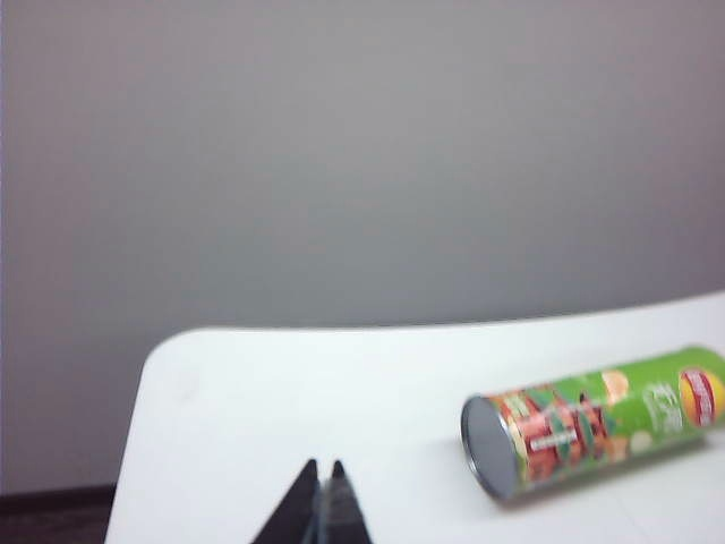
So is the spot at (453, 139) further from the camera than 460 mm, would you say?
yes
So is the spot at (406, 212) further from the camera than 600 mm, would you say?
yes
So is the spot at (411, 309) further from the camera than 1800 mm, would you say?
no
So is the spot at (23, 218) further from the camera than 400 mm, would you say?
yes
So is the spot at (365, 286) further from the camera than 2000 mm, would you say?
no
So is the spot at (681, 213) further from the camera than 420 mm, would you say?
yes
